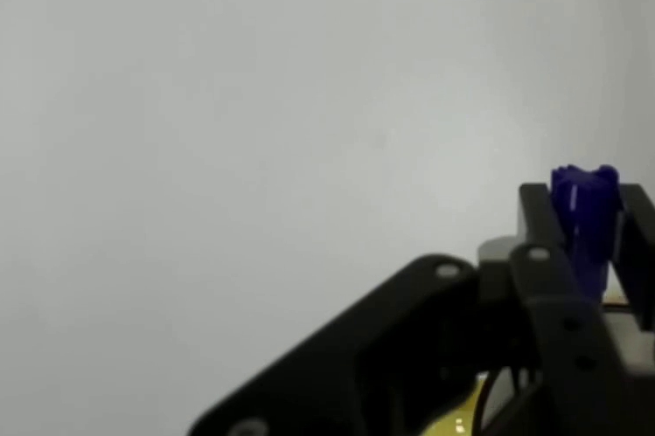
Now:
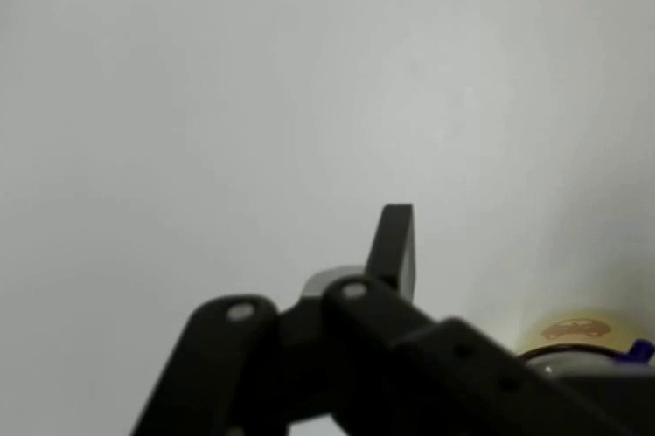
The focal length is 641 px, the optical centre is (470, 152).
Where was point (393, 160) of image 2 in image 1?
[331, 218]
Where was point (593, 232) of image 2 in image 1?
hidden
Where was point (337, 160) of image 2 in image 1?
[276, 233]
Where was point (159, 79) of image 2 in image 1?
[89, 198]
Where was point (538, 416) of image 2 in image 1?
on the gripper
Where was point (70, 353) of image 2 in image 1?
out of view
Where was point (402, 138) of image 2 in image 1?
[335, 193]
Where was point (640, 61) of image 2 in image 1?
[552, 50]
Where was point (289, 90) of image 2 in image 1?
[215, 174]
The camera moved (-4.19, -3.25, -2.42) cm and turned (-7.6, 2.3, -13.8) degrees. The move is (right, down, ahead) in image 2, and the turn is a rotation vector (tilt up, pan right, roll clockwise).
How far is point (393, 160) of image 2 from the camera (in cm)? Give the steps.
Same point in image 1: (331, 218)
Lens distortion: small
Corrected for the turn = (331, 218) rotated by (7.6, -2.3, 13.8) degrees = (303, 95)
Disparity in x = 303 - 393 = -90 px
Pixels from centre = 303 - 470 = -167 px
Depth = (focal length * move right - pixels from centre * move ahead) / disparity = (641 * (-4.19) - (-167) * (-2.42)) / (-90) = (-2685.79 - 404.14) / (-90) = -3089.93 / (-90) = 34.3 cm
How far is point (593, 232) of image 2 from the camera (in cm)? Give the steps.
Same point in image 1: hidden, so can't triangulate
Estimated depth: about 32.0 cm
